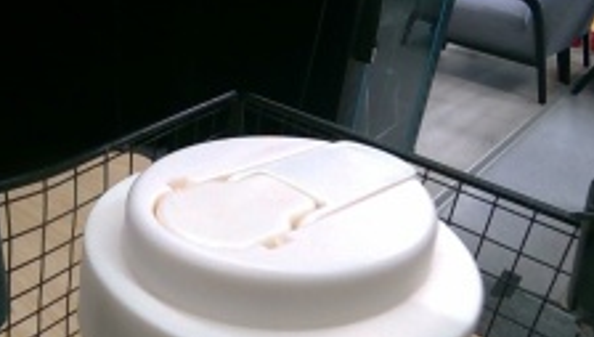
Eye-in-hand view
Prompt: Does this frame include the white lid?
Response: Yes.

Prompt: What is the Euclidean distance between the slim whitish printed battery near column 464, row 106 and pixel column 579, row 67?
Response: Not visible.

